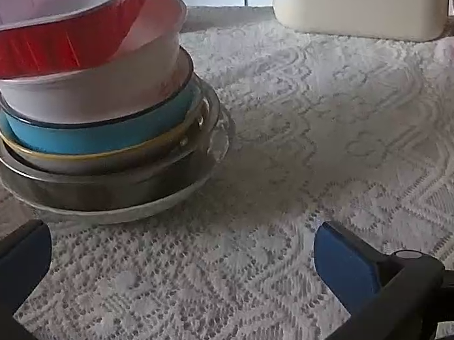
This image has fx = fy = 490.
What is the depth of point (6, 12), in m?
0.33
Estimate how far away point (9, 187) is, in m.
0.32
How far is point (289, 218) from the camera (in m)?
0.34
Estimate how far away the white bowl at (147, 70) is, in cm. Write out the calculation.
True size ≈ 10.8 cm
Opposite edges: (28, 120), (178, 34)
Apparent size = √((178 − 28)² + (120 − 34)²) = 173 px
Distance = focal length × true size ÷ apparent size = 490 × 10.8 ÷ 173 = 30.6 cm
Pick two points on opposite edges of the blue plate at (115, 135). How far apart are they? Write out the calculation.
True size ≈ 11.6 cm
Opposite edges: (14, 136), (188, 110)
Apparent size = √((188 − 14)² + (136 − 110)²) = 176 px
